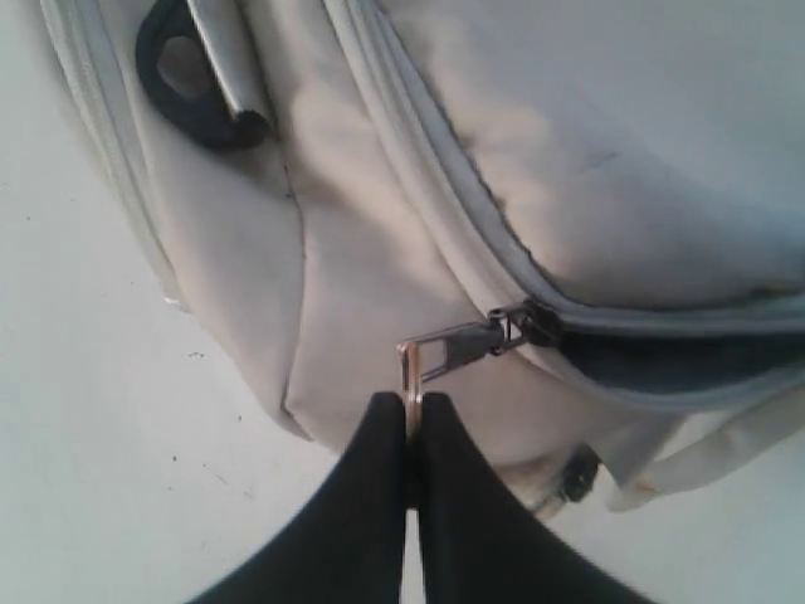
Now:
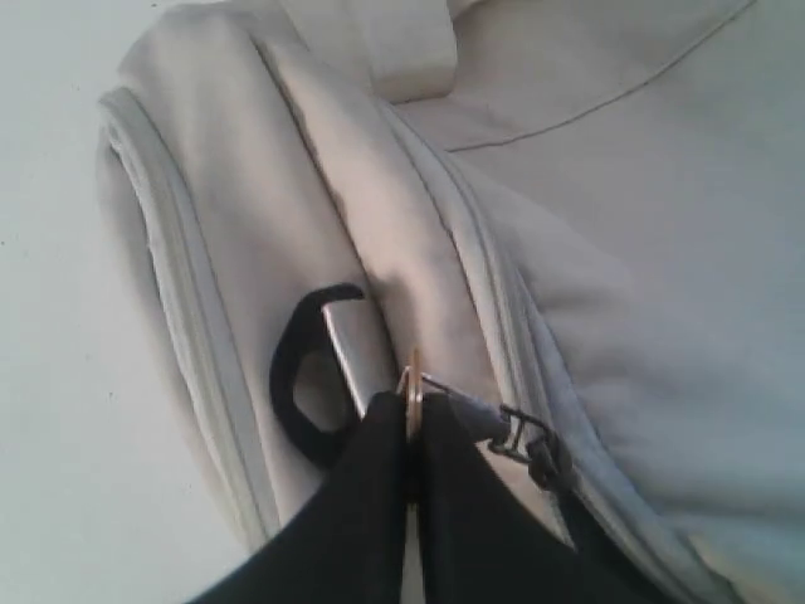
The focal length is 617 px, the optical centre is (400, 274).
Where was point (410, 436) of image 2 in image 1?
on the gripper
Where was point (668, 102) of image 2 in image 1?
out of view
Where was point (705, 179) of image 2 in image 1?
out of view
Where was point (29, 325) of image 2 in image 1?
out of view
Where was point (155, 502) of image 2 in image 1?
[84, 324]
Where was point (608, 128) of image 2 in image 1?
out of view
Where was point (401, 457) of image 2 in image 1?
on the gripper
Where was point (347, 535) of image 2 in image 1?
on the gripper
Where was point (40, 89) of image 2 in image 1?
out of view
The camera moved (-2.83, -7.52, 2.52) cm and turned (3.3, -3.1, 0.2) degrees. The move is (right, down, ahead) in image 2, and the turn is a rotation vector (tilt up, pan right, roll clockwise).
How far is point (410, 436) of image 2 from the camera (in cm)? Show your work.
In image 1: it moves with the camera, so can't triangulate
Depth by eye ≈ 9.9 cm
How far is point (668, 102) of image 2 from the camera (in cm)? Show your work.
In image 1: out of view, so can't triangulate
Depth by eye ≈ 27.8 cm
